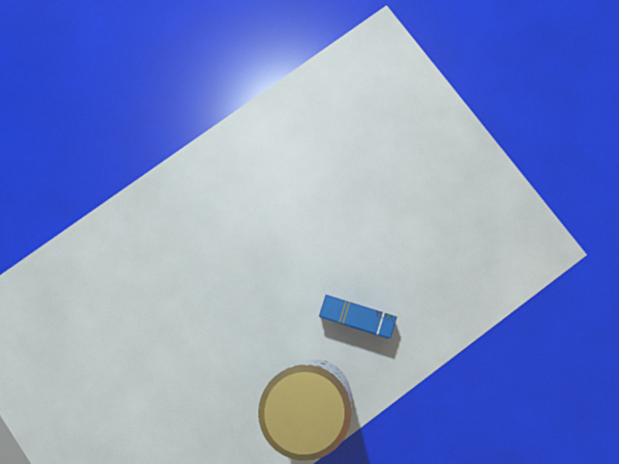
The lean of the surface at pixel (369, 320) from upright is 90 degrees.
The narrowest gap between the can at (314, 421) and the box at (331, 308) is 1 inch.
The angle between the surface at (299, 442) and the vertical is 90 degrees.
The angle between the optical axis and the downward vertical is 10 degrees.
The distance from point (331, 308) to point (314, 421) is 5 inches.
